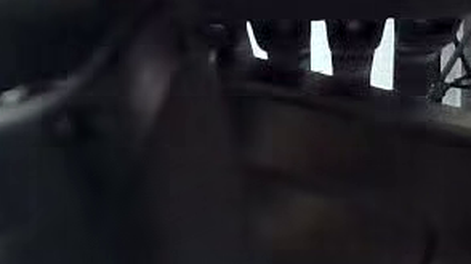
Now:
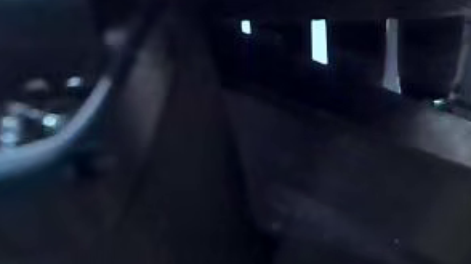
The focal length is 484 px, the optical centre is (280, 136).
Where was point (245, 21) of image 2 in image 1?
on the gripper
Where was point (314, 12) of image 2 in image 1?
on the gripper
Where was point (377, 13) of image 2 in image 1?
on the gripper
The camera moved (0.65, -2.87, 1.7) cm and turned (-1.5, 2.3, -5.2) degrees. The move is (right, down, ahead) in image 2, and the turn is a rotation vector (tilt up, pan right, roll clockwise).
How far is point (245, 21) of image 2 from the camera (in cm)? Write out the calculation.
In image 1: it moves with the camera, so can't triangulate
Estimated depth ≈ 6.6 cm
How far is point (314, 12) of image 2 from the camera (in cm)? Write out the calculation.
In image 1: it moves with the camera, so can't triangulate
Estimated depth ≈ 6.4 cm
